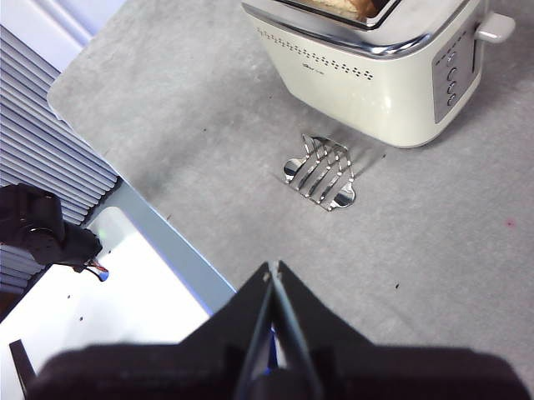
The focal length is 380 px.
**How much should the end effector move right or left, up or down, and forward or back to get to the toaster at x=375, y=58?**
89 millimetres right, 67 millimetres up, 247 millimetres forward

**After going 180 millimetres forward, am I still short of the rack at x=321, y=172? (Y/N)**
Y

**Is the gripper to the left of the rack at x=321, y=172 in the image? (Y/N)**
Y

